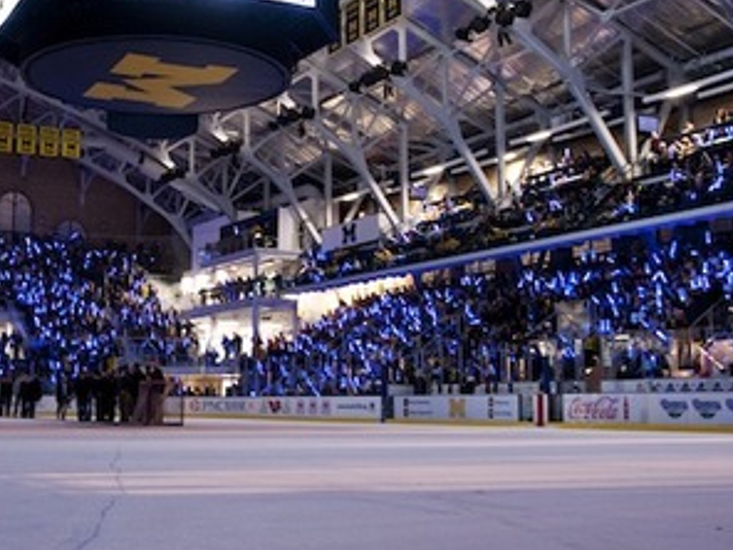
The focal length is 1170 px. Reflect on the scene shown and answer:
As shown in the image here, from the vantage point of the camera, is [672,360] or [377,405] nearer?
[672,360]

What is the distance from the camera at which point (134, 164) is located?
187 feet

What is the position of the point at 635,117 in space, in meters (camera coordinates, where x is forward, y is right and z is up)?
(38.31, 8.47, 5.05)

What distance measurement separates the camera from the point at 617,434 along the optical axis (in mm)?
21825

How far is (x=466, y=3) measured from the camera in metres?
39.9

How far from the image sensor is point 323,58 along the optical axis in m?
43.7

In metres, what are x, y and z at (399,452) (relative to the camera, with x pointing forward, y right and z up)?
(13.61, 0.36, -2.00)

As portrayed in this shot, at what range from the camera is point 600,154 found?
4169 centimetres

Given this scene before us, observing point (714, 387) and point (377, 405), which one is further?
point (377, 405)

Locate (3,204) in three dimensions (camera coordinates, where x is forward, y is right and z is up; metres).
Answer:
(57.21, -18.32, 3.52)

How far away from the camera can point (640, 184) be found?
117 feet

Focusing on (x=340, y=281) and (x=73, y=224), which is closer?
(x=340, y=281)

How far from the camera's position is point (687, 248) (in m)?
35.4

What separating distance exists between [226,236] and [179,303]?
243 inches

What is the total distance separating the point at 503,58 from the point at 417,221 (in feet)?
26.0

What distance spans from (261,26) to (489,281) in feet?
77.6

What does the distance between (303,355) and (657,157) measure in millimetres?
12598

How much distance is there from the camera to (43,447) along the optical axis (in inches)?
533

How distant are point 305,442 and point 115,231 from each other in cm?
4551

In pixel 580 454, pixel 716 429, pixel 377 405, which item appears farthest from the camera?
pixel 377 405

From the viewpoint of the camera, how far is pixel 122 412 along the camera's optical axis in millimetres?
27436

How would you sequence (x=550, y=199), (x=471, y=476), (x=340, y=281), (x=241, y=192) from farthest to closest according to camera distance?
(x=241, y=192), (x=340, y=281), (x=550, y=199), (x=471, y=476)

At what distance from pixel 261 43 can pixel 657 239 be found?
2144cm
